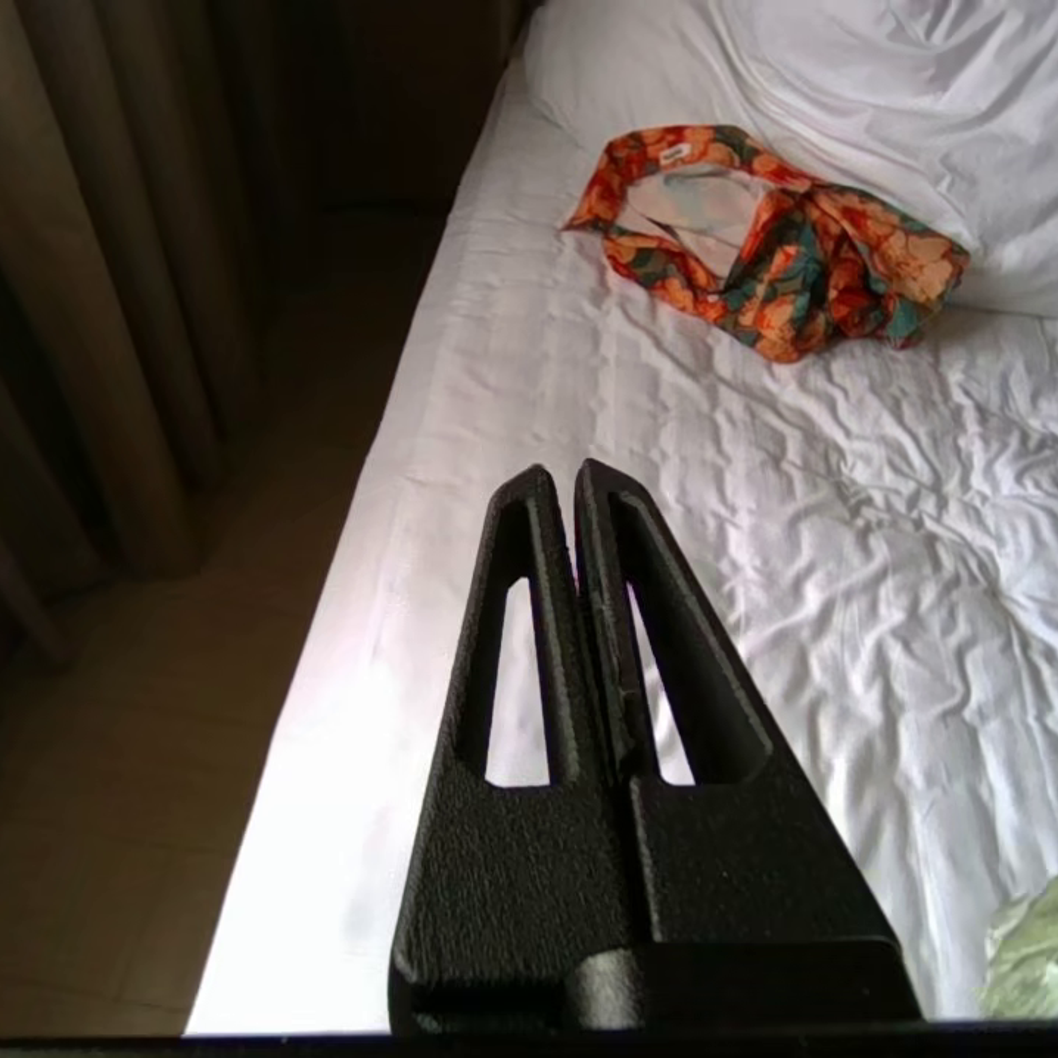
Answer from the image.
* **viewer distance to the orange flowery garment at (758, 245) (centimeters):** 103.3
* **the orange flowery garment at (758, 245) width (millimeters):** 195
